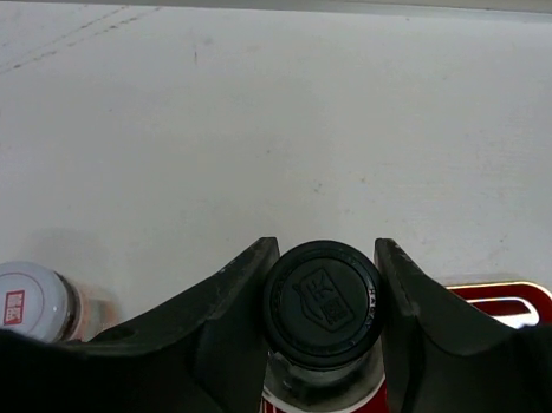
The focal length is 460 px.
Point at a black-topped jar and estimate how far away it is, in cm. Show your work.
Position in the image: (323, 300)
Edges: (266, 329), (381, 329)
Size in pixels = 381 − 266 = 115 px
Real size ≈ 2.7 cm
Depth = focal length × real size ÷ size in pixels = 460 × 2.7 ÷ 115 = 10.8 cm
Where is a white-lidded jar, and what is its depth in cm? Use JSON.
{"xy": [24, 297], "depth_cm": 28.1}
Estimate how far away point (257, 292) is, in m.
0.113
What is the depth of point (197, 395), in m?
0.069
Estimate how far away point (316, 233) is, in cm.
40.4
